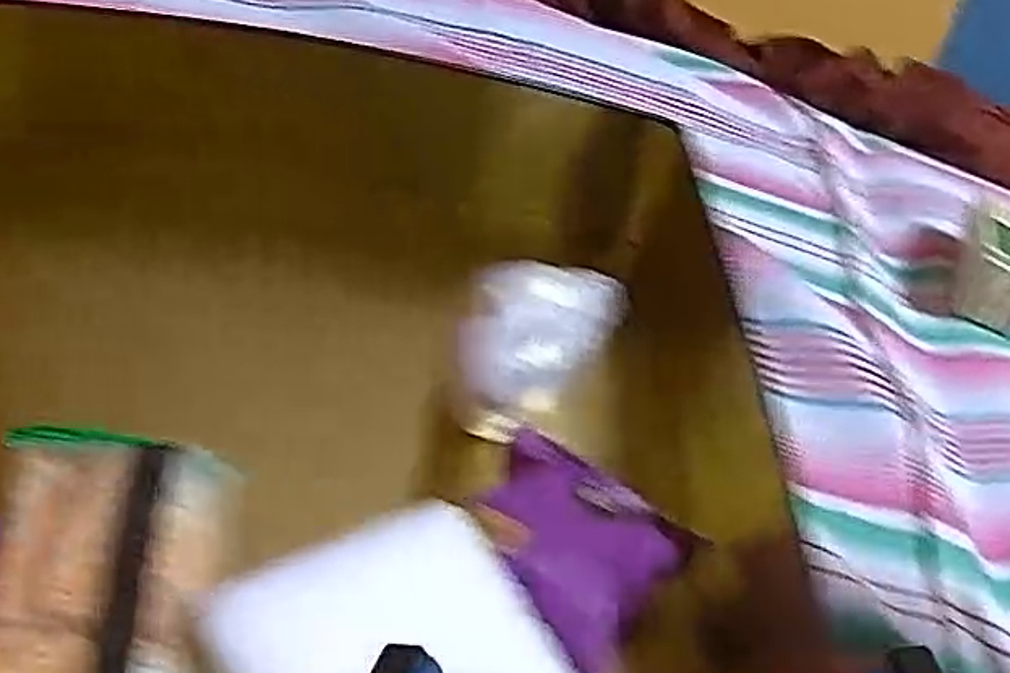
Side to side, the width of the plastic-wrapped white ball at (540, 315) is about 3.4 cm.
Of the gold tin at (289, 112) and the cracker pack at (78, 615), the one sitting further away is the gold tin.
